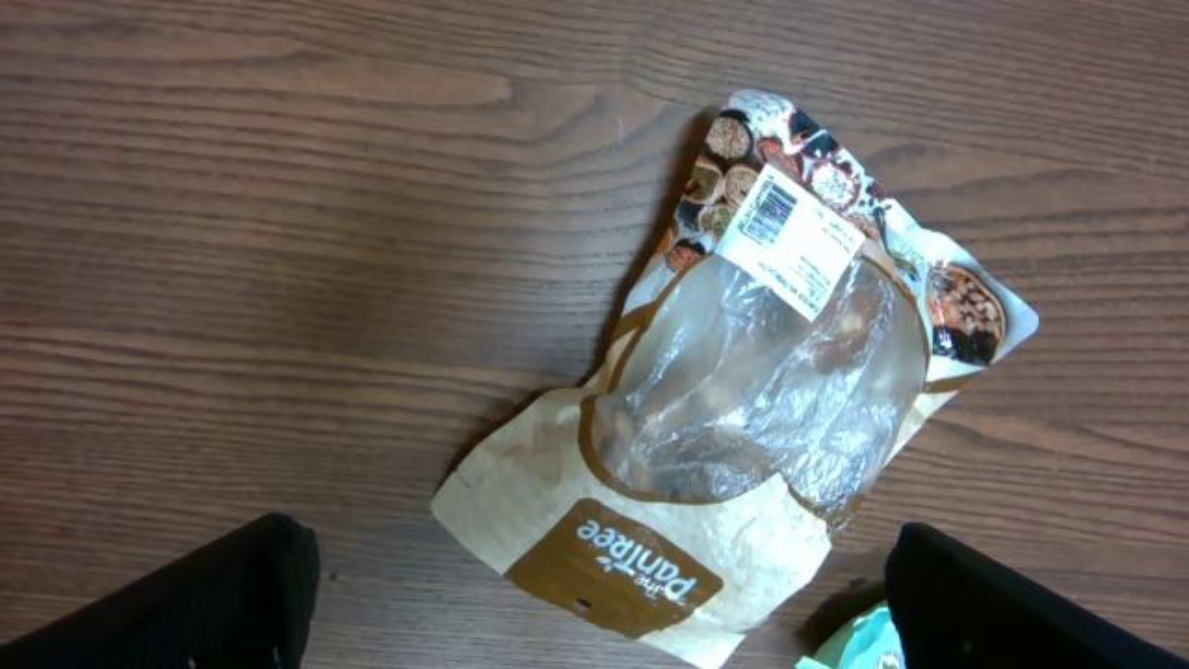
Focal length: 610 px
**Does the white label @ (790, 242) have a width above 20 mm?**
yes

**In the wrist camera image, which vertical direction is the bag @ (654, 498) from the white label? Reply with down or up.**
down

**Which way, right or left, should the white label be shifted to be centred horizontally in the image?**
left

